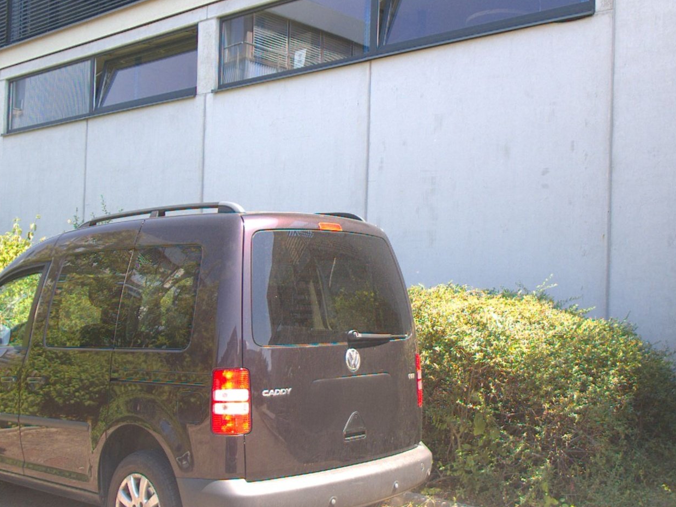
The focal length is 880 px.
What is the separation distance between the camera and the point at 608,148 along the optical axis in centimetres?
802

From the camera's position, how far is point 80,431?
4.89m

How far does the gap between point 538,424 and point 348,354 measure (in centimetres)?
184

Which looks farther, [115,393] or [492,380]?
[492,380]

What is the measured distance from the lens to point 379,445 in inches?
182

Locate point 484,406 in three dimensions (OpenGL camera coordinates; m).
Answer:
(0.96, -0.95, -5.74)

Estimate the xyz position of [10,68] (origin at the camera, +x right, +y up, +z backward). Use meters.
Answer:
(-5.78, 3.11, -15.54)

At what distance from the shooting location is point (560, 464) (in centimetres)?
534

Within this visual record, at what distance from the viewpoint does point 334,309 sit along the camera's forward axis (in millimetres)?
5588

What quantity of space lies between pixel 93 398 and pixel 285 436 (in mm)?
1199

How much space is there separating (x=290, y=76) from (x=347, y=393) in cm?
701

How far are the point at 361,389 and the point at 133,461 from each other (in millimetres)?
1295

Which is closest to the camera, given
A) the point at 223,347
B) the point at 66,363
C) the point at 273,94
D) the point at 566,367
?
the point at 223,347

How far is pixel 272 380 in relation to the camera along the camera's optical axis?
4.27 m

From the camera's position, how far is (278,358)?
4.29 metres

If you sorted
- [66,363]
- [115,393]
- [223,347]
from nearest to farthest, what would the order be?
[223,347], [115,393], [66,363]

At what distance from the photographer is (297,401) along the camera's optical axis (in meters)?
4.34

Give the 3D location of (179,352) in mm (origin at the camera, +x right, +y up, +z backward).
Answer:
(-806, -477, -4443)

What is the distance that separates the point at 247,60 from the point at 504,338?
7435 mm

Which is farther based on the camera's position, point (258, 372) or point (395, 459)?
point (395, 459)

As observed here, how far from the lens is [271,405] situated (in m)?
4.27

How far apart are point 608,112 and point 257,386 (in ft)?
16.6

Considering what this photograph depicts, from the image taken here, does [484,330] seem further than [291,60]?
No
